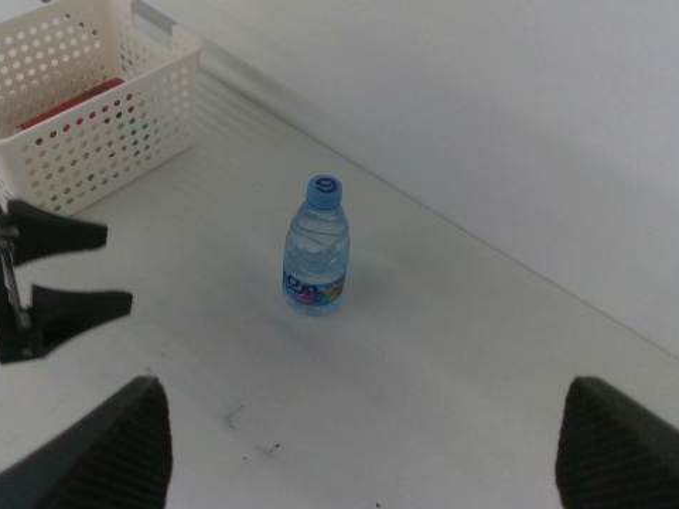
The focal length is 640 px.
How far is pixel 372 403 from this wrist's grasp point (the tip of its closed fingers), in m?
0.525

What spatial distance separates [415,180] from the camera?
2.620 feet

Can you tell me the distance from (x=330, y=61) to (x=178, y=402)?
17.01 inches

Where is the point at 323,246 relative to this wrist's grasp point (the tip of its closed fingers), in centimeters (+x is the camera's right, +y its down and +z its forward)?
(-2.0, -3.9, 46.9)

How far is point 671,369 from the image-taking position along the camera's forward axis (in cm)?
69.9

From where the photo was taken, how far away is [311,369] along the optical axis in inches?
25.41

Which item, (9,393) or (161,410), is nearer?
(161,410)

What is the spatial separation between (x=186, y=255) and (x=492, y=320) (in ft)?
1.149

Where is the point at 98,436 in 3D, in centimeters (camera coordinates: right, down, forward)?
(-3.5, 2.6, 9.2)

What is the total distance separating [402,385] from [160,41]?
20.94 inches

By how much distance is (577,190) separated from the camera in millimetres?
656

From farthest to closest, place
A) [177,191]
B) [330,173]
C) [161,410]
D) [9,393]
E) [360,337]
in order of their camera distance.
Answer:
[330,173] → [177,191] → [360,337] → [9,393] → [161,410]

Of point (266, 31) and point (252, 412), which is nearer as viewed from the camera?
point (252, 412)

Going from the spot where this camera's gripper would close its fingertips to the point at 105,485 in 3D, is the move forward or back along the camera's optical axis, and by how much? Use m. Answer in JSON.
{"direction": "back", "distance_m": 0.028}

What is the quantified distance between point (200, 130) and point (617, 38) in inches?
20.44

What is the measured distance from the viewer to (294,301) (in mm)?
657

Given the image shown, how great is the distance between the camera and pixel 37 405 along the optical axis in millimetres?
581

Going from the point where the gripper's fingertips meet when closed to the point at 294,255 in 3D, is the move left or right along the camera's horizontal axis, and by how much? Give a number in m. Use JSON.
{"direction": "left", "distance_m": 0.047}

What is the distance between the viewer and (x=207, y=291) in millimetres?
686

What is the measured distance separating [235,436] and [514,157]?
400 millimetres

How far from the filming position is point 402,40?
0.685 meters

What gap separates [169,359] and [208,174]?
10.50 inches

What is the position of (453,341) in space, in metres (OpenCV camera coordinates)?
(0.122, 0.094, 0.690)

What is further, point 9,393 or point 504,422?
point 504,422

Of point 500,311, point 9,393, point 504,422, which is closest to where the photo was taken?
point 9,393

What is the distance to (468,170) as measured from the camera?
0.733 m

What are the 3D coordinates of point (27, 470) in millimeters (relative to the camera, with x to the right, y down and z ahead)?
(-41, 28, 83)
